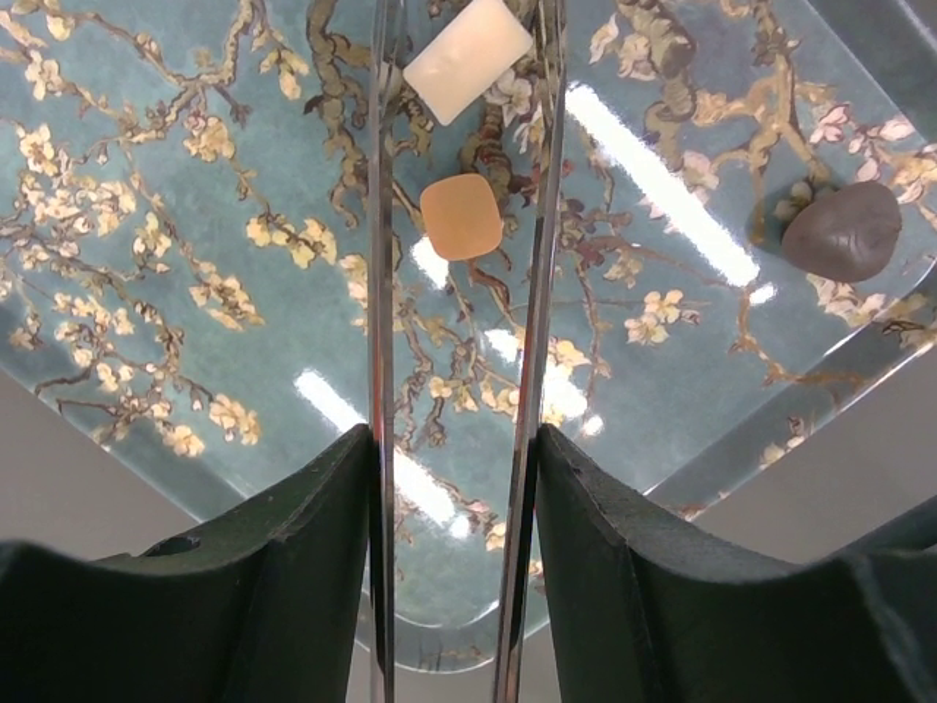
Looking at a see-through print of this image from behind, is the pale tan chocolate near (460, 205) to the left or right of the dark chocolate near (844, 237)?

Right

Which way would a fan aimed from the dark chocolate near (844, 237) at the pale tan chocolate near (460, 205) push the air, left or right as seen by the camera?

Left

